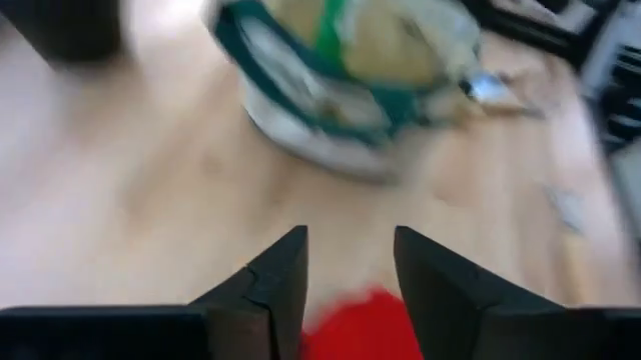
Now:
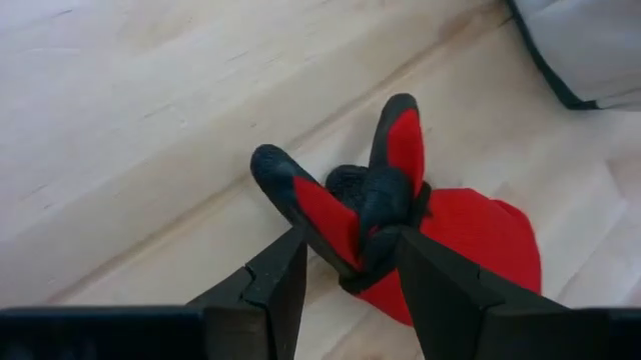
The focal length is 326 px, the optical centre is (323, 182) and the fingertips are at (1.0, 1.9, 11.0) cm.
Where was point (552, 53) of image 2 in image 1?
[337, 164]
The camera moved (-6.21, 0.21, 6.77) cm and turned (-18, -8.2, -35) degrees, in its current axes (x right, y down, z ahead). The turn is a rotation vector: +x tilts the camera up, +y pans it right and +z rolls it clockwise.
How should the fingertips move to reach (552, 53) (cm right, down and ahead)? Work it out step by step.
In image 1: (337, 164)
Lens distortion: small
With the camera's turn undone = (337, 164) rotated by (18, 8.2, 35) degrees = (425, 88)
Shift in x = 425 - 552 = -127 px
Pixels from centre = 425 - 323 = 102 px
Depth = (focal length × move right - pixels from centre × move ahead) / shift = (326 × (-6.21) - 102 × 6.77) / (-127) = (-2024.46 - 690.54) / (-127) = -2715 / (-127) = 21.4 cm
Right of the camera ≈ 15.3 cm
Down from the camera ≈ -8.6 cm
Offset = (right, down, depth) - fingertips = (15.3, -8.6, 21.4) - (1.0, 1.9, 11.0) = (14.3, -10.5, 10.4) cm
Would the fingertips close on that exact spot? no
